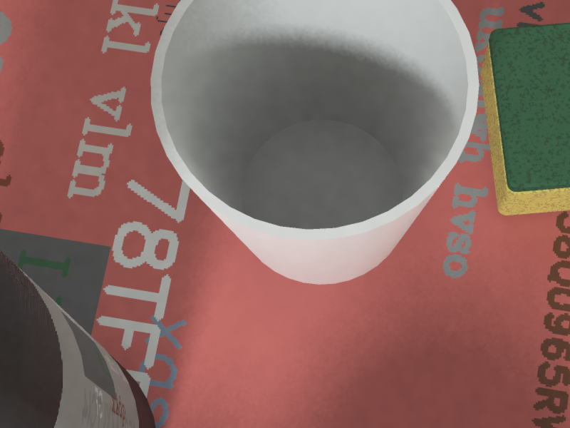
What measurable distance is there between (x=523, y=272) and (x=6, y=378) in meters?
0.240

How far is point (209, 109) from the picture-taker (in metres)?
0.402

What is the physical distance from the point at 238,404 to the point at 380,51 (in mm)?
131

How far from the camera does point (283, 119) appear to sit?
45.4 cm

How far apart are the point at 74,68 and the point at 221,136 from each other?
0.282ft

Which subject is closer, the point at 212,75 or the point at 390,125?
the point at 212,75

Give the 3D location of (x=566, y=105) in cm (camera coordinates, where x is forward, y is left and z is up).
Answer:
(42.5, -9.5, 3.7)

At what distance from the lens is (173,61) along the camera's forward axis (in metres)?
0.362

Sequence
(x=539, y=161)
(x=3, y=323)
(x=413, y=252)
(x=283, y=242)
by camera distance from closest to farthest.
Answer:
(x=3, y=323) → (x=283, y=242) → (x=539, y=161) → (x=413, y=252)

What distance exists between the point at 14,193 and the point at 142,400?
0.316 feet

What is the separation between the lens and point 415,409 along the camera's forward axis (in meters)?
0.434

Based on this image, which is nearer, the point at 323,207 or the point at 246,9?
the point at 246,9

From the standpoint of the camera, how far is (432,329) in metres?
0.442

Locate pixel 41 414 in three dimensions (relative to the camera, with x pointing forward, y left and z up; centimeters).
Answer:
(27.5, 5.3, -4.4)

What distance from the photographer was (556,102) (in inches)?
16.75

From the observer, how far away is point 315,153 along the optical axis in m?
0.458

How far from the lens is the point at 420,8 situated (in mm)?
367
